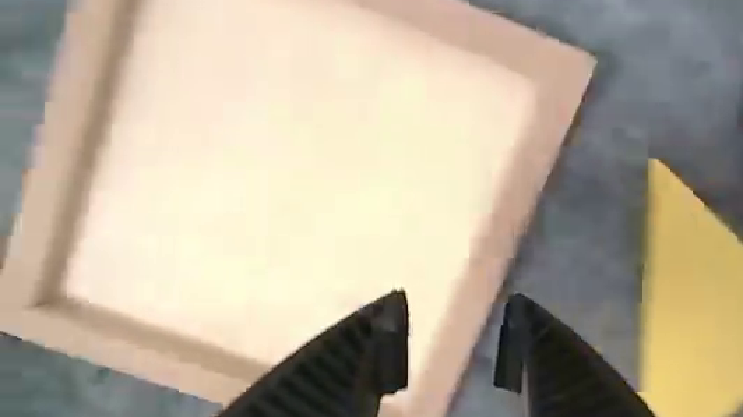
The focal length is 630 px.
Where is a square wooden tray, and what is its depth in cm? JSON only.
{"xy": [289, 133], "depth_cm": 17.0}
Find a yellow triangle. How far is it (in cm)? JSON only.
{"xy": [724, 325], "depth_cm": 17.8}
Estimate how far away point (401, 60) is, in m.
0.165
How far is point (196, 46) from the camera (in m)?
0.166
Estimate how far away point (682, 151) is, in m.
0.171
